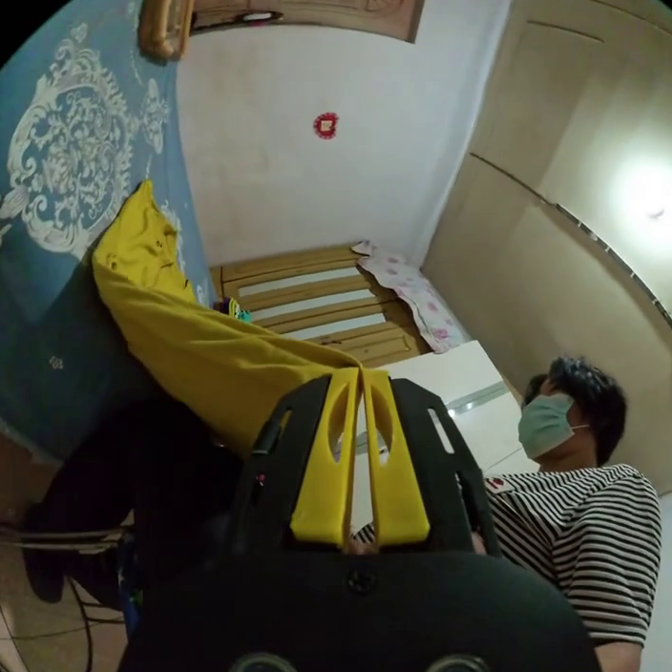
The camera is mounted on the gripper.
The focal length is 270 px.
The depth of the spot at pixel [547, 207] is 107 inches.
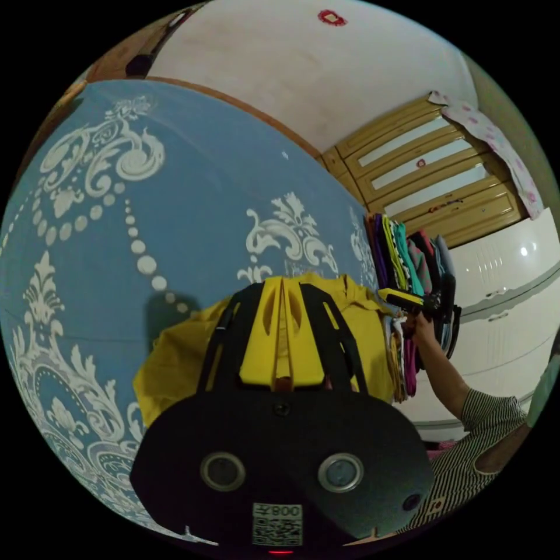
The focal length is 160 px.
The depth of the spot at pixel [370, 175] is 84 inches.
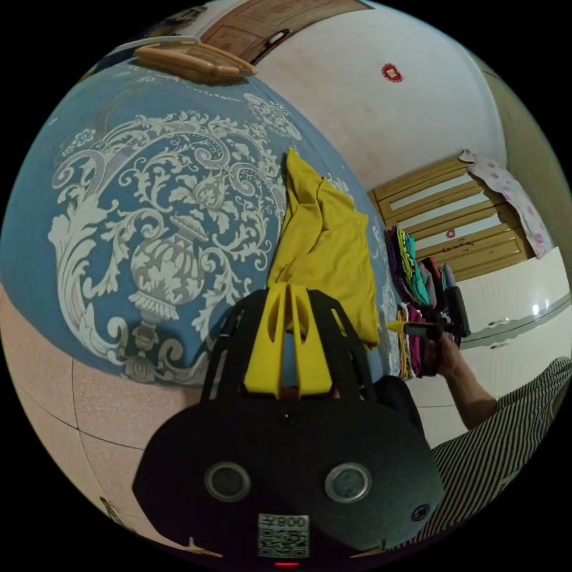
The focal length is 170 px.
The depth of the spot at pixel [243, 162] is 13 inches.
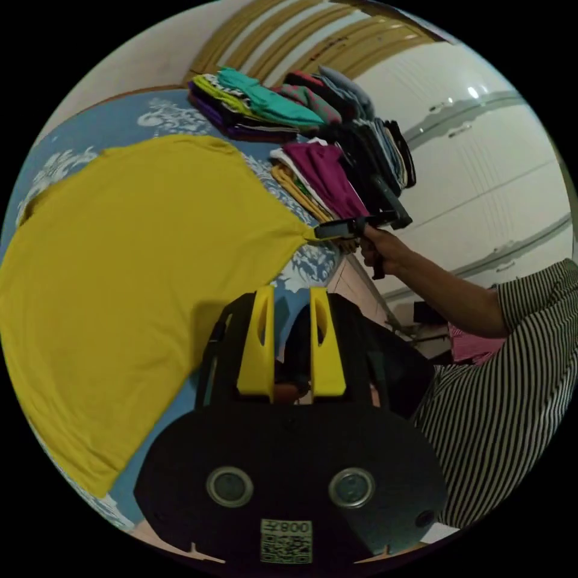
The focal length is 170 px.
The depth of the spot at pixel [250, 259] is 15 inches.
